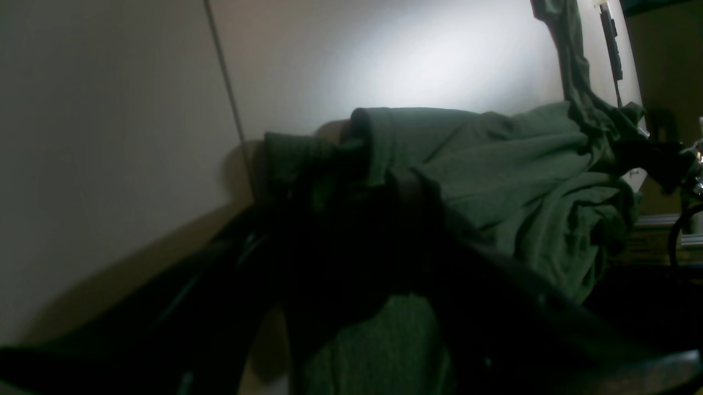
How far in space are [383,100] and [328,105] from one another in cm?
3.6

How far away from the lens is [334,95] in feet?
0.448

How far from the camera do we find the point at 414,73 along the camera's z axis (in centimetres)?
17.2

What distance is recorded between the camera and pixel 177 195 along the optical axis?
97 millimetres

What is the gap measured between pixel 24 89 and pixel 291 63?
0.082 meters

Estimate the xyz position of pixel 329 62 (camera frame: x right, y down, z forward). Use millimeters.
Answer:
(-13, -63, 137)

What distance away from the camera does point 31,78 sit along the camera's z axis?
0.076 m

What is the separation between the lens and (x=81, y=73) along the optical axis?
0.272 feet

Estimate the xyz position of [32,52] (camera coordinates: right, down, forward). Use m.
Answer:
(-0.086, -0.039, 0.077)

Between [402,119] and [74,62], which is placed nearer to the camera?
[74,62]

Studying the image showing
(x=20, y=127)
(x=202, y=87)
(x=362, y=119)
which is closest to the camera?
(x=20, y=127)

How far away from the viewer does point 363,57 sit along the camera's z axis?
0.494 feet

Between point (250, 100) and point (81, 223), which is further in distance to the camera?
point (250, 100)

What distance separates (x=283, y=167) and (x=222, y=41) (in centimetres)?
5.0

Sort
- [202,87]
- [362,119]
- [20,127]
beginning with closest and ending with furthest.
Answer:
[20,127], [202,87], [362,119]

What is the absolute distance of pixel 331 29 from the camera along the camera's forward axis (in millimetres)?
138

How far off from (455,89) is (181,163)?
16.2 centimetres

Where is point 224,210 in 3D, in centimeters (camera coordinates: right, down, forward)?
(-4.7, 0.3, 10.5)

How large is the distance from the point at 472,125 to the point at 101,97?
17.7cm

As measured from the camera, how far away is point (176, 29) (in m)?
0.098

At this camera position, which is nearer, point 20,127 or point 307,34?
point 20,127

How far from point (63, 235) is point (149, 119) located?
0.040 metres

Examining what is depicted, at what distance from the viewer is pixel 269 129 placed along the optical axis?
0.117 metres
